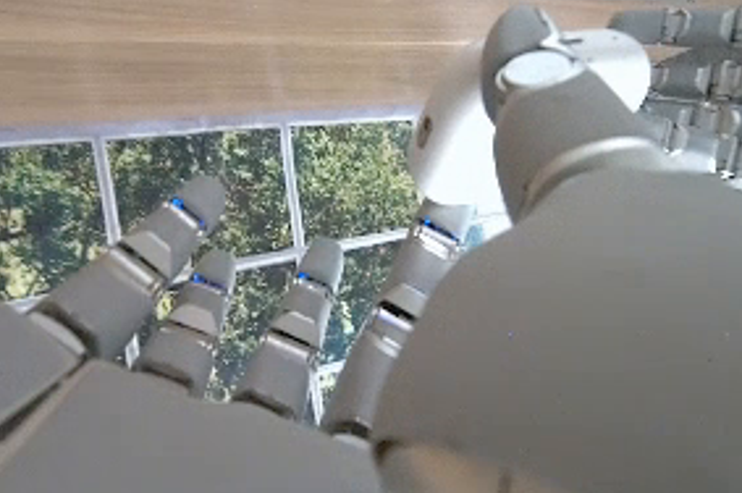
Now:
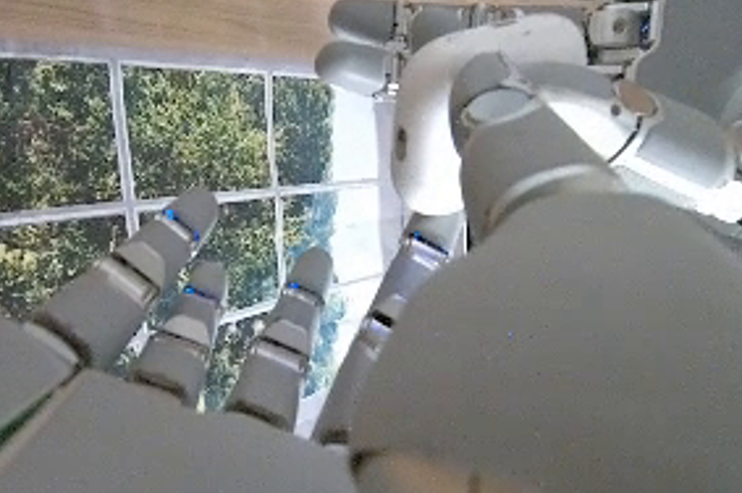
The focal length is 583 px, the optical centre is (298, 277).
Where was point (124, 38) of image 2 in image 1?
[292, 103]
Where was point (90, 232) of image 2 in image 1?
[269, 277]
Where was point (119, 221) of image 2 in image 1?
[292, 267]
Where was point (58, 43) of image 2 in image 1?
[240, 115]
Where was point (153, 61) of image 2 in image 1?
[316, 120]
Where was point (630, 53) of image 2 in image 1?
out of view
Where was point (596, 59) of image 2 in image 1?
out of view
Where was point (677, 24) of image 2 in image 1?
out of view
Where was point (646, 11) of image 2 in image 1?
out of view
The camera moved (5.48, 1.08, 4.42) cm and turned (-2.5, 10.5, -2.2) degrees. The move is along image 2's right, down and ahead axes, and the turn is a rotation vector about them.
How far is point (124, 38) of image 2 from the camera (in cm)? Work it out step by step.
Same point in image 1: (292, 103)
Lens distortion: small, but non-square pixels can throw off triangulation
Depth by eye ≈ 53.1 cm
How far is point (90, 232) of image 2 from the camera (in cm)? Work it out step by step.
Same point in image 1: (269, 277)
Lens distortion: small
Without the rotation = (269, 277) rotated by (2.5, -10.5, 2.2) degrees = (160, 248)
Disparity in x = 160 − 90 = 70 px
Pixels from centre = 160 − 298 = -138 px
Depth = (focal length × move right − pixels from centre × move ahead) / disparity = (583 × 5.48 − (-138) × 4.42) / 70 = (3194.84 − (-609.96)) / 70 = 3804.8 / 70 = 54.4 cm
